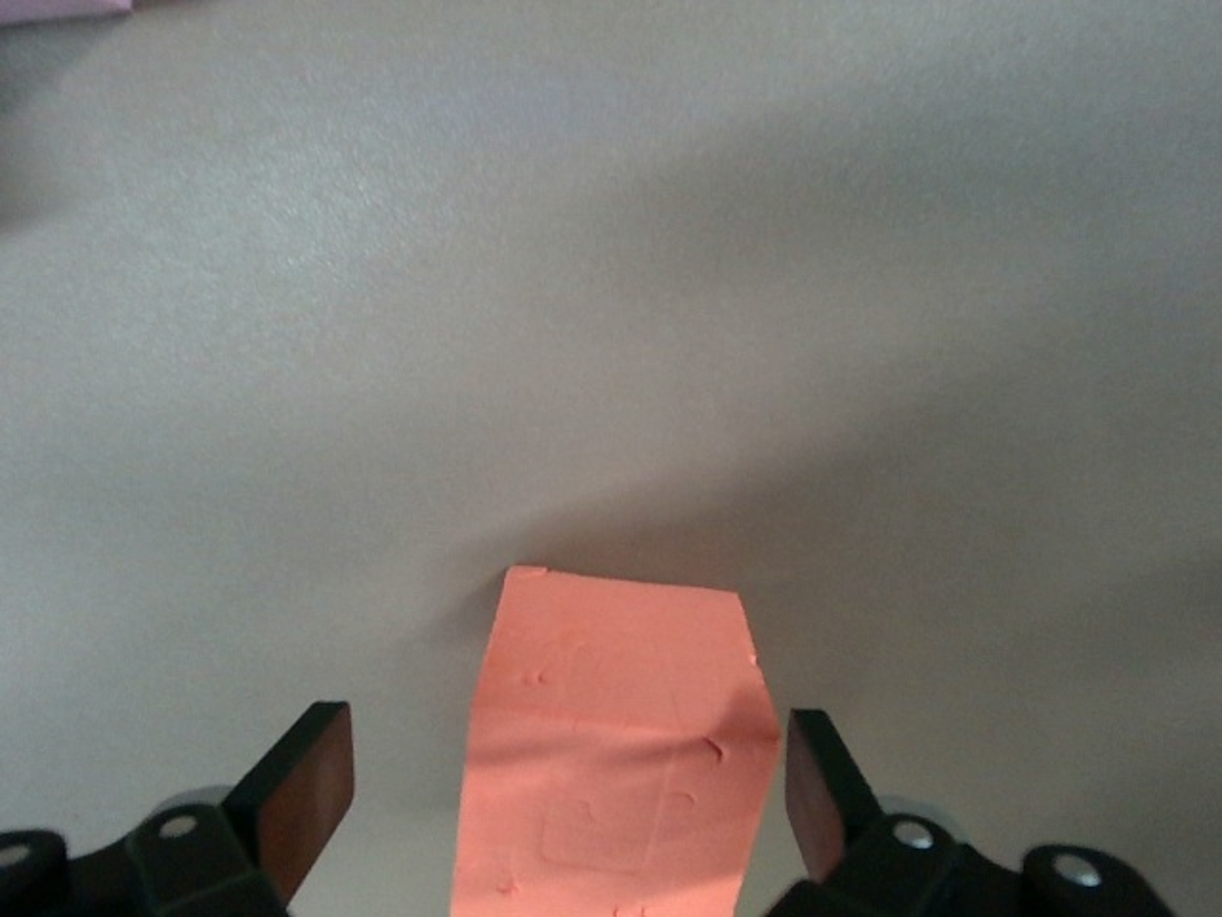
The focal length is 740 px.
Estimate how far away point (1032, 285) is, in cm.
17.2
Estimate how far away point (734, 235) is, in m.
0.169
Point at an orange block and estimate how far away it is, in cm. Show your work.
Pixel: (625, 736)
Edges: (468, 738), (772, 772)
Apparent size = √((772 - 468)² + (772 - 738)²) = 306 px
Real size ≈ 5.9 cm
Distance = focal length · real size / apparent size = 740 · 5.9 / 306 = 14.3 cm
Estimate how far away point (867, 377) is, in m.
0.179
